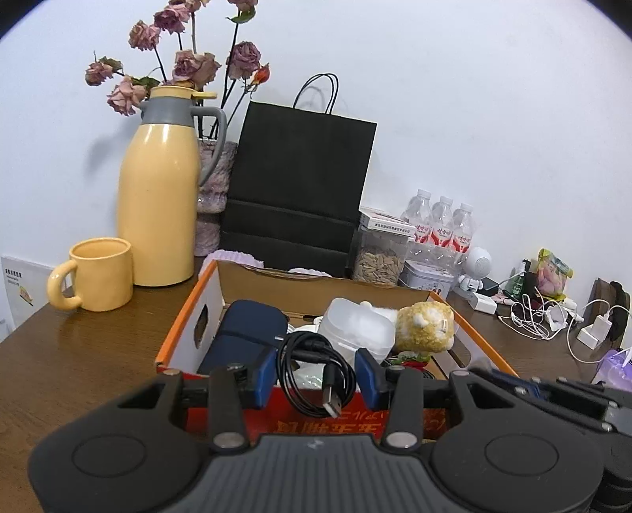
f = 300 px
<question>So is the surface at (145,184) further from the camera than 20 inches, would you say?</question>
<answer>no</answer>
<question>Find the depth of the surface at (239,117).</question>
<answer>approx. 21.9 inches</answer>
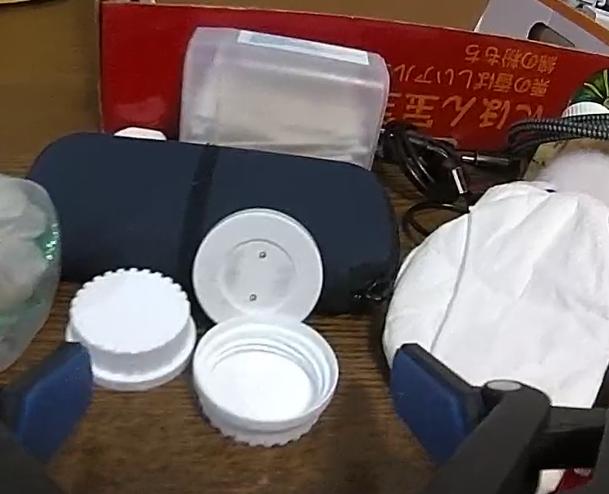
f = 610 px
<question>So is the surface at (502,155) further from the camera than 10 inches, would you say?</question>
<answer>yes</answer>
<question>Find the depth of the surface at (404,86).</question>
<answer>approx. 11.6 inches</answer>
